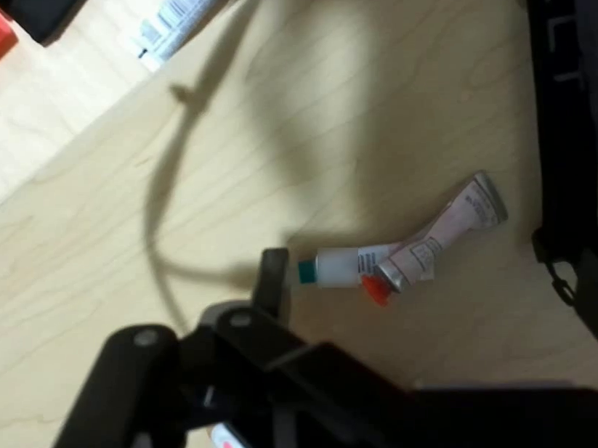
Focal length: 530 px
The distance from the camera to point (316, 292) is 28.0 cm.
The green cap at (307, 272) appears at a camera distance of 26.4 cm.
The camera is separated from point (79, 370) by 30.2 cm.
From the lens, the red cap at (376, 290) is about 24.8 cm away.
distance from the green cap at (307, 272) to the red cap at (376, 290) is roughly 3.7 cm
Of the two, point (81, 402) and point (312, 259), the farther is point (312, 259).
